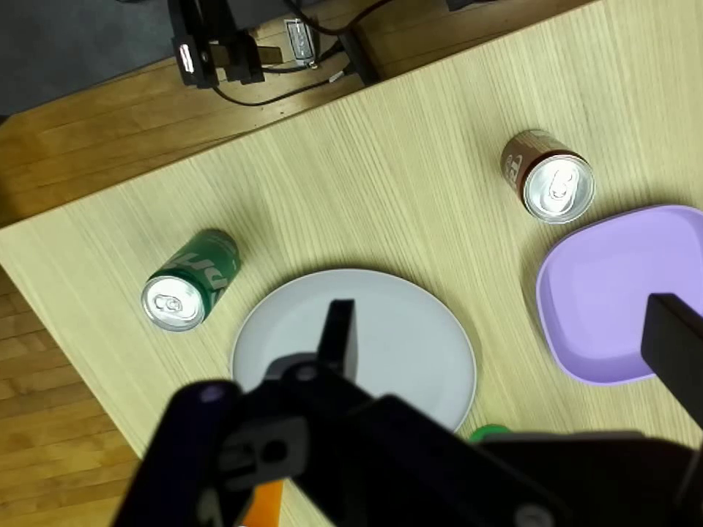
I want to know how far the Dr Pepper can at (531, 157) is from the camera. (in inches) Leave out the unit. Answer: 16.3
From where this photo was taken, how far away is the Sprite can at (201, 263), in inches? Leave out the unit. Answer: 19.3
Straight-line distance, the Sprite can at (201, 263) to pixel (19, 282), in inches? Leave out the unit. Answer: 9.9
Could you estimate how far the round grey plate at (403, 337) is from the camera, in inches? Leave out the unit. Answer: 22.6
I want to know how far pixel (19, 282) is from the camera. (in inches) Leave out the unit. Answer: 24.0
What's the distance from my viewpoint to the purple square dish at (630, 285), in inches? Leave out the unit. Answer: 20.6
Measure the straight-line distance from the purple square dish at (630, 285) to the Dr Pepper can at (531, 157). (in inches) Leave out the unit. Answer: 8.2
